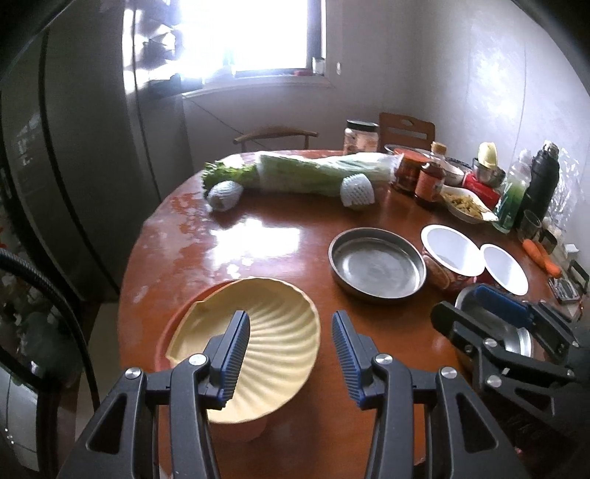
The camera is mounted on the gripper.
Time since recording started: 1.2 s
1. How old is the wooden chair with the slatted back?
The photo can't show how old the chair is.
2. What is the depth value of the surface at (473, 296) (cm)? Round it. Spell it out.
Twenty-two centimetres
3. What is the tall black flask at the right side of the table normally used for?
Holding drinks
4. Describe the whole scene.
A glossy reddish-brown table stands in a room with a bright window behind it. On it are a shell-shaped plate, a round metal dish, bowls, leafy vegetables in plastic, bottles and jars. Black gripper fingers reach in from the bottom of the view.
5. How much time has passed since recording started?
1.2 s
